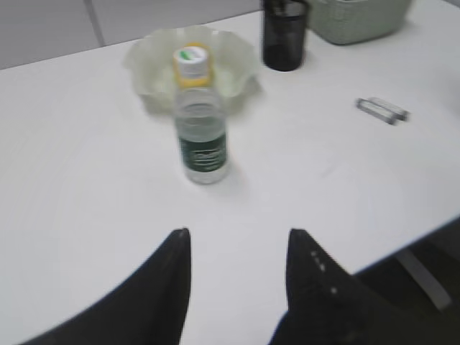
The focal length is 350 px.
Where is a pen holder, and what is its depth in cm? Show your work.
Pixel: (285, 43)
Edge pixels: (262, 35), (305, 35)
Size in pixels = 305 - 262 = 43 px
Real size ≈ 7.2 cm
Depth = focal length · real size / size in pixels = 350 · 7.2 / 43 = 58.6 cm
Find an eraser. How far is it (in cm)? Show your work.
Pixel: (382, 109)
Edge pixels: (359, 98), (405, 121)
Size in pixels = √((405 - 359)² + (121 - 98)²) = 51 px
Real size ≈ 7.5 cm
Depth = focal length · real size / size in pixels = 350 · 7.5 / 51 = 51.5 cm
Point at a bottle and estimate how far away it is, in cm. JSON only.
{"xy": [203, 129], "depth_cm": 37.9}
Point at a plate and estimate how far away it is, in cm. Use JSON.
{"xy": [154, 65], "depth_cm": 59.3}
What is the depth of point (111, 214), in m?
0.413
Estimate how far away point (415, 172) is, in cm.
46.0
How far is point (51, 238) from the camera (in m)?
0.392
